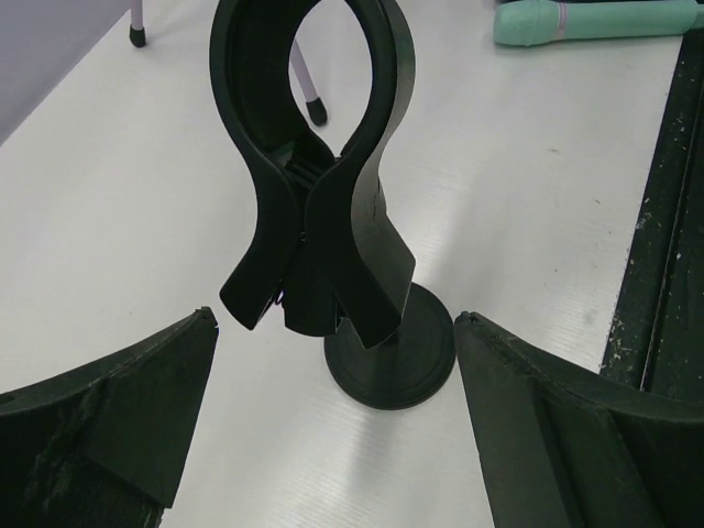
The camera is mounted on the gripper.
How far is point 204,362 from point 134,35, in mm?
Around 596 millimeters.
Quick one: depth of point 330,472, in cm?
Around 32.7 centimeters.
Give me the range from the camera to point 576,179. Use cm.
Around 40.7 centimeters.
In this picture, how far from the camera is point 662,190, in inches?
Around 15.5 inches.
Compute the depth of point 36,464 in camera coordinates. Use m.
Around 0.066 meters.
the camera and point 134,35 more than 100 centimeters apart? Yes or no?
No.
